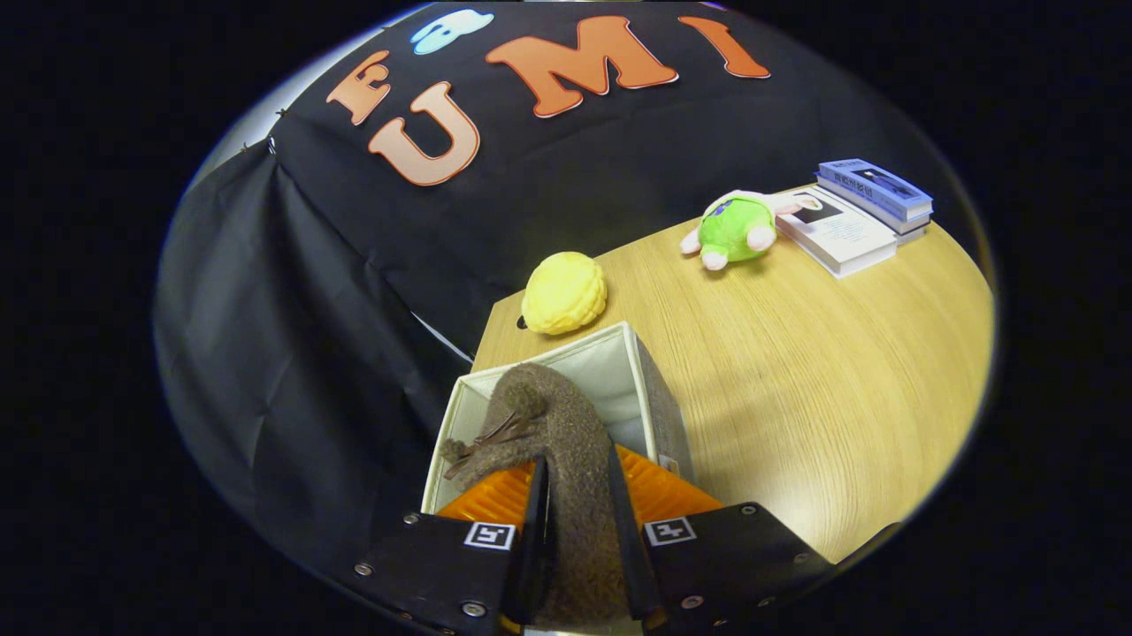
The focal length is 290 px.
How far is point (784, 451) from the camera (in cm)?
21.7
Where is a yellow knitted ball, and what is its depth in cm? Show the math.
Location: (563, 299)
Opposite edges: (522, 302), (604, 282)
Size in the image = sqrt((604 - 522)^2 + (302 - 282)^2) = 84 px
Actual size ≈ 14.5 cm
Distance from the camera = focal length * actual size / size in the image = 290 * 14.5 / 84 = 50.1 cm
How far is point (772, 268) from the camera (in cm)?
38.0
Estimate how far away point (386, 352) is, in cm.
71.5
